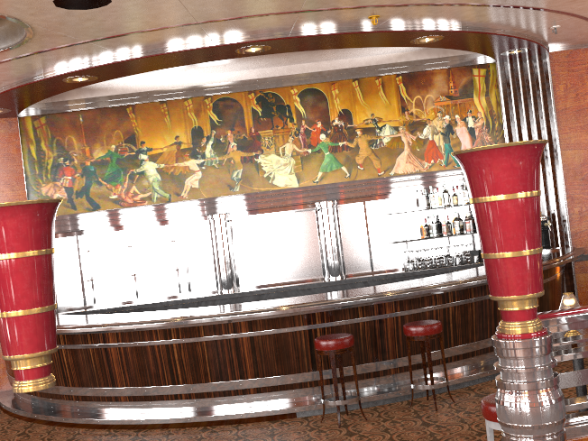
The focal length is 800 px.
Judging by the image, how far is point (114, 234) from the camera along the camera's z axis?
1059 centimetres

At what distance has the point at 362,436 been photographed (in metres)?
6.54

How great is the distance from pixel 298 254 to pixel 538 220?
752 cm

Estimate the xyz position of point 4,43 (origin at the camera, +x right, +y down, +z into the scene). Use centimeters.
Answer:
(-252, -154, 695)

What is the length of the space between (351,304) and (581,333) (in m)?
2.82

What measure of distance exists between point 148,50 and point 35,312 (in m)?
4.96

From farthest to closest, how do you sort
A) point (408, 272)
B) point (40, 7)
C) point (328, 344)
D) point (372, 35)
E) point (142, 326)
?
point (408, 272) > point (372, 35) > point (142, 326) > point (328, 344) > point (40, 7)

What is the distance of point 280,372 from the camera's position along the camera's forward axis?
7.53m

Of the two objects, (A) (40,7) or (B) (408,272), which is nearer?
(A) (40,7)

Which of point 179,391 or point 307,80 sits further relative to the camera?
point 307,80

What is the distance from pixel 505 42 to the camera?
9.16 meters

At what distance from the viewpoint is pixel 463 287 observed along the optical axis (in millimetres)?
7959

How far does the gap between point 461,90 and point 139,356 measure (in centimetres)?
550

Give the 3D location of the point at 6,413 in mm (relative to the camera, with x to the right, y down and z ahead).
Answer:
(-3377, 2269, 9425)

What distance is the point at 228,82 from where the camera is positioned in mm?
10344

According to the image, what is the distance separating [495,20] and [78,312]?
6.09 m

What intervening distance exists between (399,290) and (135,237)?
4.39 metres

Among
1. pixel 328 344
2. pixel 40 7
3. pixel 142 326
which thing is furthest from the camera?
pixel 142 326

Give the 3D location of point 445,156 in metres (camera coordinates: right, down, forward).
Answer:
(1.99, -0.84, 10.48)

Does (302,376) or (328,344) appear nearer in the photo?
(328,344)

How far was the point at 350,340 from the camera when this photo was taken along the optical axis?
22.8 feet

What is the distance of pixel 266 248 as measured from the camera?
10.6 metres

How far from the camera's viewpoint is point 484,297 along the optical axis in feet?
26.6
